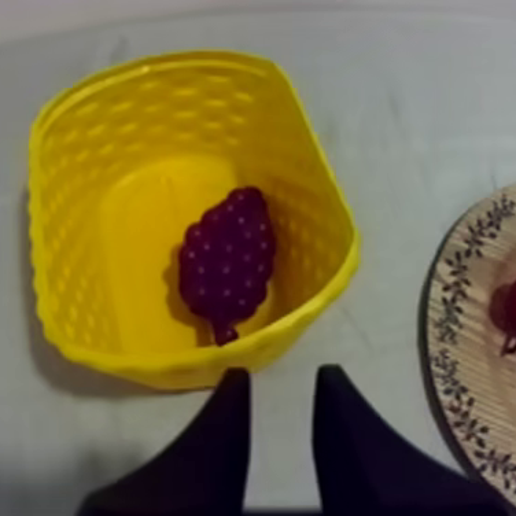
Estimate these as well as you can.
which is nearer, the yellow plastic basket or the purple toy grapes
purple toy grapes
